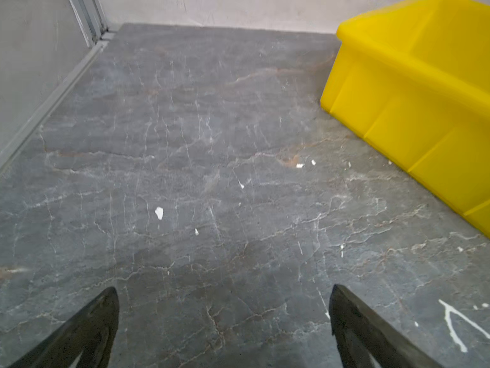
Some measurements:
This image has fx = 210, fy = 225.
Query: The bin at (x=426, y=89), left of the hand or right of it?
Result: Right
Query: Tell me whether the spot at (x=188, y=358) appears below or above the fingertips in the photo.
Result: Below
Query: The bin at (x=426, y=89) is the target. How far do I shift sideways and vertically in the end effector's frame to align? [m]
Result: 0.151 m to the right / 0.075 m up
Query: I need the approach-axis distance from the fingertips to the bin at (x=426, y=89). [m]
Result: About 0.105 m
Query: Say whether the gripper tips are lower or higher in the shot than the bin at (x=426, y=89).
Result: Lower
